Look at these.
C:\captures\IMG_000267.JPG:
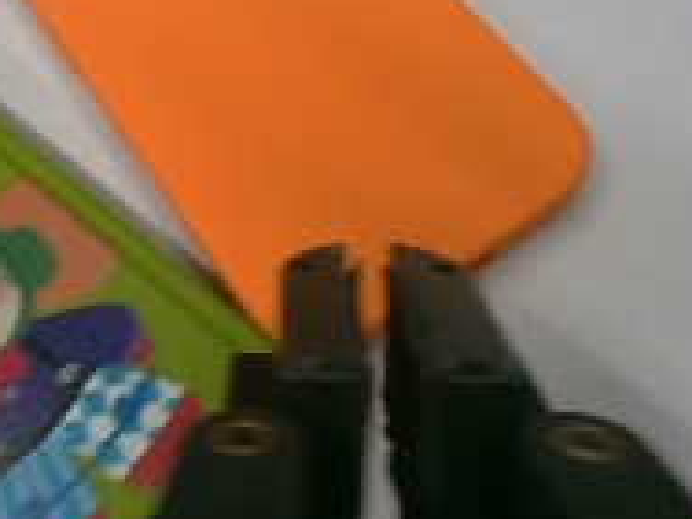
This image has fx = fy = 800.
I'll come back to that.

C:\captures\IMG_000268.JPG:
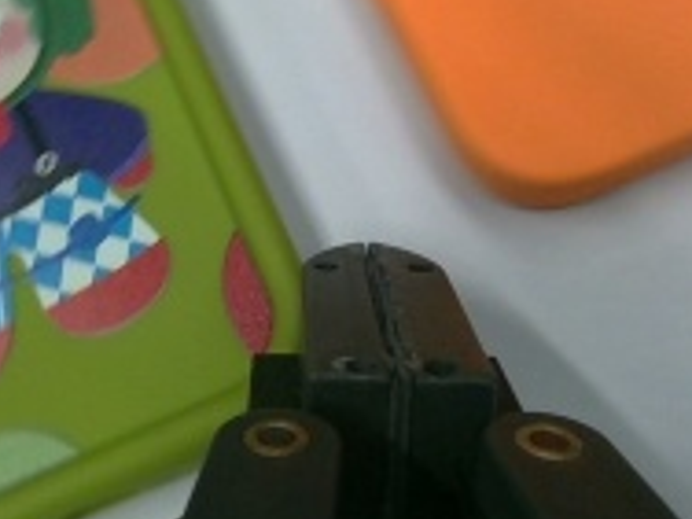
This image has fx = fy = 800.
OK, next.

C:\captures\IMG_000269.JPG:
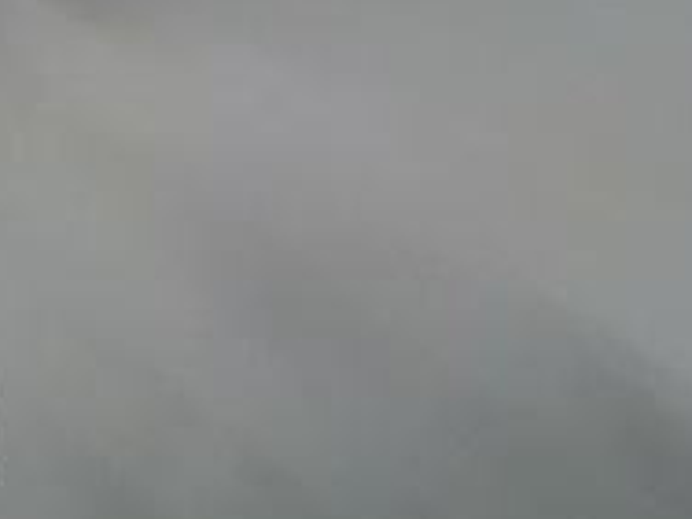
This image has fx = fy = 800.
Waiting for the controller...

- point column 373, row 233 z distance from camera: 6.8 inches
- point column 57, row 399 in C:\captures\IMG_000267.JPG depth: 5.4 inches
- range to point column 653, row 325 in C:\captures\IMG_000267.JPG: 5.9 inches
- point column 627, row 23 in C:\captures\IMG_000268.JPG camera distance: 4.6 inches
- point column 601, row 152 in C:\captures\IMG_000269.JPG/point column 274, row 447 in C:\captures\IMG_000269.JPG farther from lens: point column 601, row 152 in C:\captures\IMG_000269.JPG
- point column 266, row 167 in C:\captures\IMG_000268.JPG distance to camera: 4.9 inches
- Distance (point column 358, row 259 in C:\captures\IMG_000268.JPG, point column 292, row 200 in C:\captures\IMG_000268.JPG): 1.2 inches
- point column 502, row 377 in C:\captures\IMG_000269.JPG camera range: 6.0 inches
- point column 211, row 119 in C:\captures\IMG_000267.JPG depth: 6.3 inches
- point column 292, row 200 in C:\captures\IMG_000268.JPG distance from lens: 4.9 inches
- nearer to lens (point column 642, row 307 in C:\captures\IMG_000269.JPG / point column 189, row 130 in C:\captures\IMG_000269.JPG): point column 642, row 307 in C:\captures\IMG_000269.JPG
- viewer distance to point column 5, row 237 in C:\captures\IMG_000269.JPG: 6.8 inches
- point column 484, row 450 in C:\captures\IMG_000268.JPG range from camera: 2.6 inches
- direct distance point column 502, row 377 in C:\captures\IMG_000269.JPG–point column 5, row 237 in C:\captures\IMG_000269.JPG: 4.3 inches
